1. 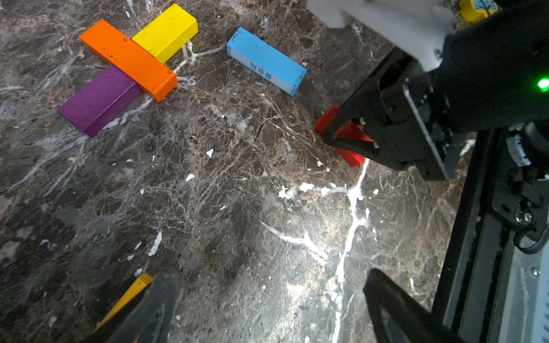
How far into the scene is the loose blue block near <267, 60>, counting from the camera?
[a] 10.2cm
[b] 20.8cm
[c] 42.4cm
[b]
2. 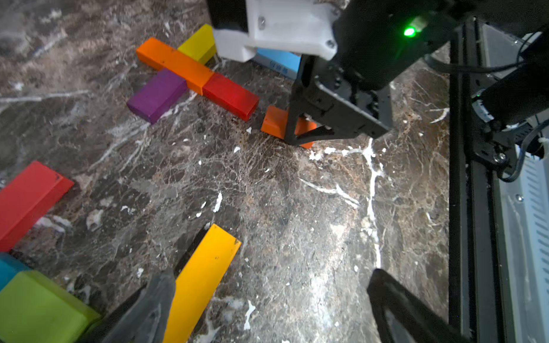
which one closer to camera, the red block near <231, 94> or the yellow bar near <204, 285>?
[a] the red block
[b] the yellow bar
[b]
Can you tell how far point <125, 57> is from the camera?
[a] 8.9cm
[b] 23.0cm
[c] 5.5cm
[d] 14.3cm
[b]
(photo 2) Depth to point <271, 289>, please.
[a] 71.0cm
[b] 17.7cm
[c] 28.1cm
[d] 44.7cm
[b]
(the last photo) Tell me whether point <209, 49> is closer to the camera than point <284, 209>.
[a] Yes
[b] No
[b]
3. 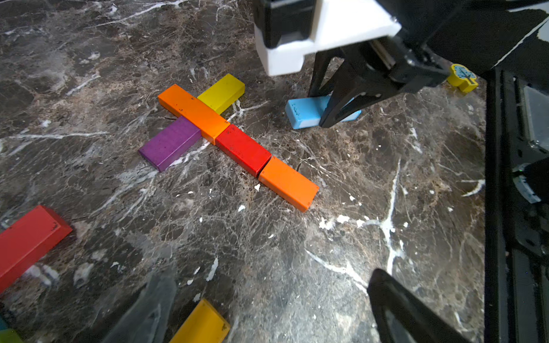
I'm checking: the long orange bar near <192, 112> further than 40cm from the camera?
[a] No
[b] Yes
[a]
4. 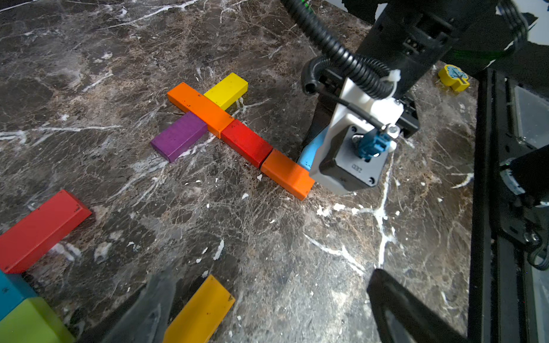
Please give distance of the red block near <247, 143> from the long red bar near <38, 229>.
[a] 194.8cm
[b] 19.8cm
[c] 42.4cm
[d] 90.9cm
[b]
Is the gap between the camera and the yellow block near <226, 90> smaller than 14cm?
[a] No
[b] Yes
[a]
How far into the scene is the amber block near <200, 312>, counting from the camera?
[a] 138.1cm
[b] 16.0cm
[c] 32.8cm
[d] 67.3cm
[b]
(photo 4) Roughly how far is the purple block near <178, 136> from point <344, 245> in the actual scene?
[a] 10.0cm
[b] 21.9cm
[b]
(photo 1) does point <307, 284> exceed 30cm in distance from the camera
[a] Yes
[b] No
[b]
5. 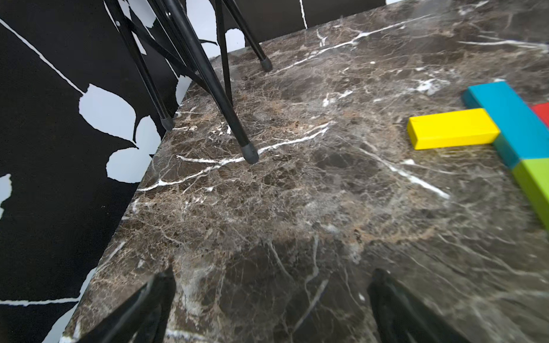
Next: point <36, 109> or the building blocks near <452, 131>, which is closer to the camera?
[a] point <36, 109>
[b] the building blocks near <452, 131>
[b]
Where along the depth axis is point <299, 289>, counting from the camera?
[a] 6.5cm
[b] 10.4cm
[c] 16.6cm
[c]
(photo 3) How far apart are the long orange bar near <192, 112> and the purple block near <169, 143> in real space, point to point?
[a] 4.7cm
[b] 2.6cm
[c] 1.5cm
[a]
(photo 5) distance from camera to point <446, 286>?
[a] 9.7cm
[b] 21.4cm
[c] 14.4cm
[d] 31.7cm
[c]
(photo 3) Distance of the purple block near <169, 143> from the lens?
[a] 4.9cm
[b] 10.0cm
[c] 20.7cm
[c]
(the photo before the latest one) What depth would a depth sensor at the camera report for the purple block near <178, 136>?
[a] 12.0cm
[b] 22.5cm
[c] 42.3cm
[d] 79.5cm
[b]
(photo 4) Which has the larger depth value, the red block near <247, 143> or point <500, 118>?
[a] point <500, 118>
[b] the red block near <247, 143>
[a]
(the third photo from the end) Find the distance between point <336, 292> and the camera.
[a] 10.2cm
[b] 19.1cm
[b]
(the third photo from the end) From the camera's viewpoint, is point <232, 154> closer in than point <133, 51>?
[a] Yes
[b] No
[a]
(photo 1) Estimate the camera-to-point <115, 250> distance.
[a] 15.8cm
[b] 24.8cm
[a]
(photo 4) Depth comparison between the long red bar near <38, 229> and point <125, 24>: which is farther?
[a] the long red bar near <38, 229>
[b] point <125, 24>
[b]
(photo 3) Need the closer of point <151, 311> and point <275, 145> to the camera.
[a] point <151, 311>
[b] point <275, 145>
[a]
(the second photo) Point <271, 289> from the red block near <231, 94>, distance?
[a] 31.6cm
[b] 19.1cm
[b]
